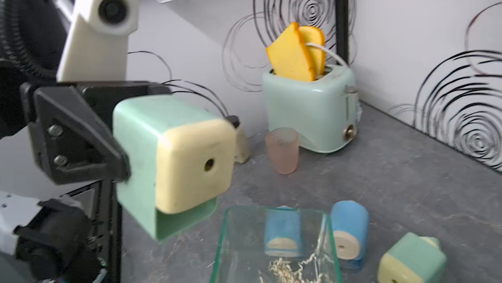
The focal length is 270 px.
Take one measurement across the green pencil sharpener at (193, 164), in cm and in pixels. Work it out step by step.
True size ≈ 6.4 cm
Opposite edges: (130, 169), (233, 162)
Size in the image = sqrt((233 - 130)^2 + (169 - 162)^2) = 103 px
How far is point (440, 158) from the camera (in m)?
0.57
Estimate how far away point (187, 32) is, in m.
0.65
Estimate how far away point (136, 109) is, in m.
0.16
